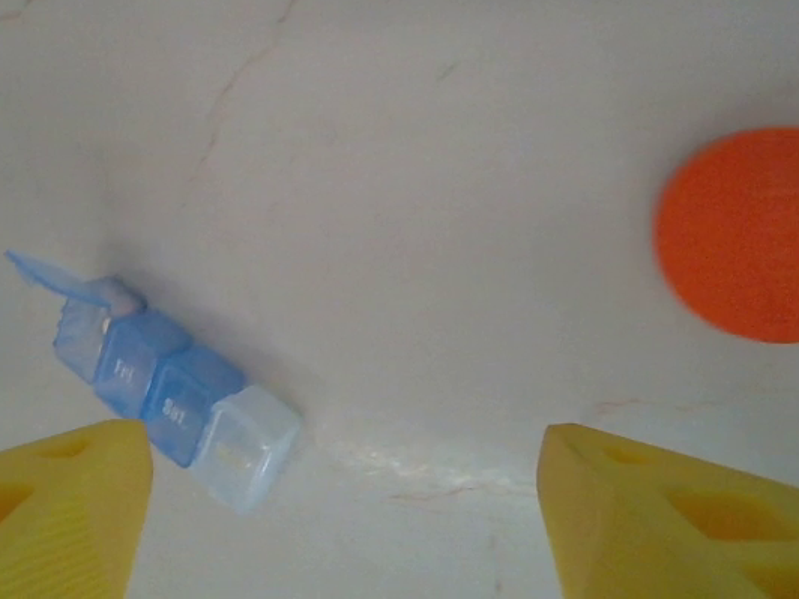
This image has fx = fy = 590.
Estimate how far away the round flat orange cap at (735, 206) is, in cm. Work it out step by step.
Physical size ≈ 5.1 cm
Edges: (735, 132), (735, 335)
Apparent size = 335 - 132 = 203 px
Depth = focal length × physical size / apparent size = 590 × 5.1 / 203 = 14.8 cm
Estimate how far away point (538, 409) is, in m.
0.183
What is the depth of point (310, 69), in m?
0.204
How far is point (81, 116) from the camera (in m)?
0.259
